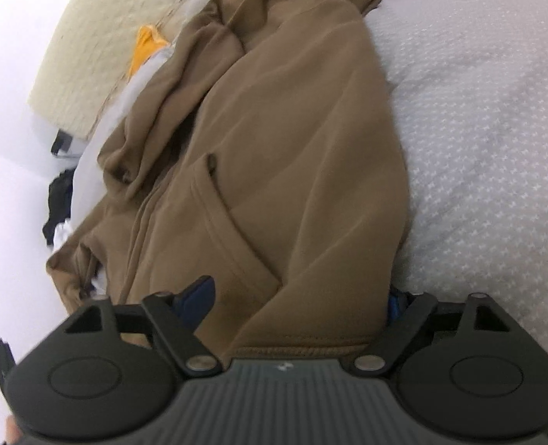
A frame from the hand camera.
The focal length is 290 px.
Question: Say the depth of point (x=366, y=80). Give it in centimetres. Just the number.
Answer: 16.1

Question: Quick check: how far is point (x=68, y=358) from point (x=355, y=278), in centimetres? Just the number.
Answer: 9.9

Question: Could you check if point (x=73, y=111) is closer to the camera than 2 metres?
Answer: yes

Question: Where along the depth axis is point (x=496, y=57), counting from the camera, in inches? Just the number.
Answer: 4.7

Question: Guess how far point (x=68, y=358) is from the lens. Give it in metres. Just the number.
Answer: 0.049

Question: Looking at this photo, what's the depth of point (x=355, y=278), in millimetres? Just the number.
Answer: 106

